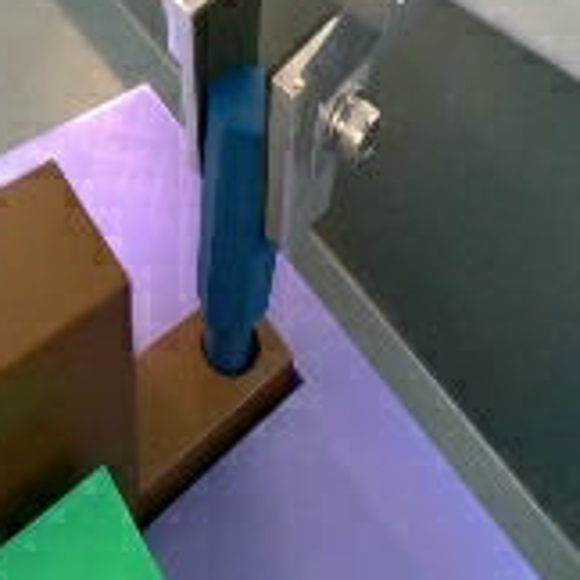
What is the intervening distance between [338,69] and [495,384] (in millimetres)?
172

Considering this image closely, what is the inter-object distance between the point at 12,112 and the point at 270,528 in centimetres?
24.2

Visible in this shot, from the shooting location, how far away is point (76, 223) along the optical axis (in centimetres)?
10.4

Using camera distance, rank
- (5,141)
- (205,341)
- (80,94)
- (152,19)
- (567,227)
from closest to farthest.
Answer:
(205,341), (567,227), (5,141), (80,94), (152,19)

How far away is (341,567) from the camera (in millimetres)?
164

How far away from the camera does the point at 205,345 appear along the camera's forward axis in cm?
17.7

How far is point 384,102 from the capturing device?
0.261 metres

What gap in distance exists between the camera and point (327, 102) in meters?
0.117

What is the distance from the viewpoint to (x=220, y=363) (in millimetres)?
173

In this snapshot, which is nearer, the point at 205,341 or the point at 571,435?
the point at 205,341

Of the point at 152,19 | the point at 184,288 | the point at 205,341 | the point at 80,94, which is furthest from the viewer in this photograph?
the point at 152,19

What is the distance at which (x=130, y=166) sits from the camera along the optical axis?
22.5 centimetres

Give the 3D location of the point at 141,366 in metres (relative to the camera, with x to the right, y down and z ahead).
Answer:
(-0.047, 0.018, 0.172)

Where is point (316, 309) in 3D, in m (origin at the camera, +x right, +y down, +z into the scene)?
(0.009, 0.005, 0.207)

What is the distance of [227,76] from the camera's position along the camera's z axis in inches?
5.50

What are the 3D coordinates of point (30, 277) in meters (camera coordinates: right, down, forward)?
(-0.047, -0.002, 0.096)

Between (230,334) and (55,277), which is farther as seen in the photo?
(230,334)

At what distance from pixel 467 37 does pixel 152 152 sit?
133 millimetres

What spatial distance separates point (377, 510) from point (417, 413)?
0.090m

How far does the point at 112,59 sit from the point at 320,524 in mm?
264

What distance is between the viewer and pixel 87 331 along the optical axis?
9.8 cm

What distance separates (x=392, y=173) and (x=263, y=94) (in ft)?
0.459
